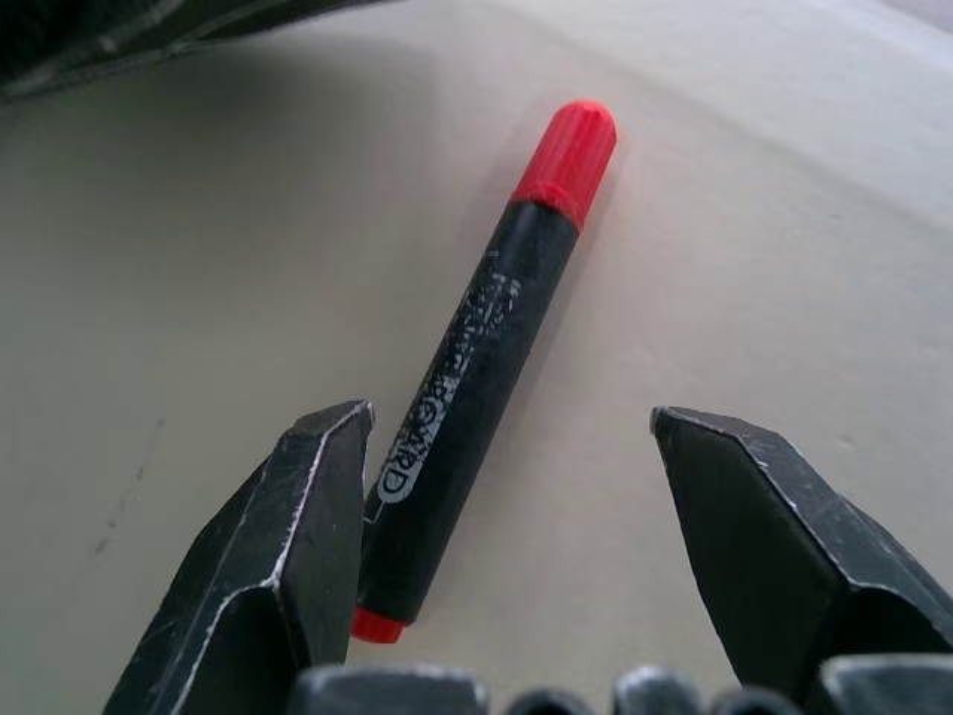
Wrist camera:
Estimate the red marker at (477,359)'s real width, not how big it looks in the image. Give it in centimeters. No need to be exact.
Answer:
Maybe 2 centimeters.
